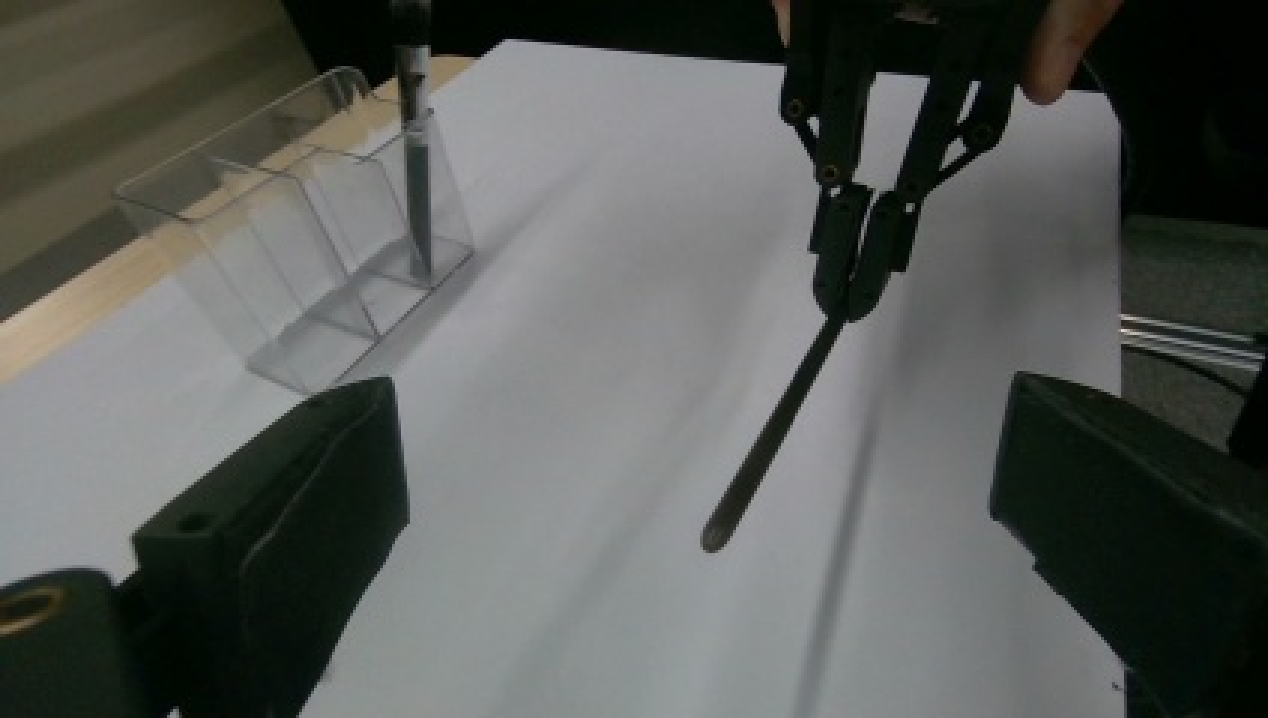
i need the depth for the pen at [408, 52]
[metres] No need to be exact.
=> Approximately 0.30 metres.
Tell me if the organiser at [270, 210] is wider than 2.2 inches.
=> yes
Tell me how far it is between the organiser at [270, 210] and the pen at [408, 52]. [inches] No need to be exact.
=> The distance is about 4 inches.
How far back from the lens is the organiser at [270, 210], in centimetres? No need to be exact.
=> 26 centimetres.
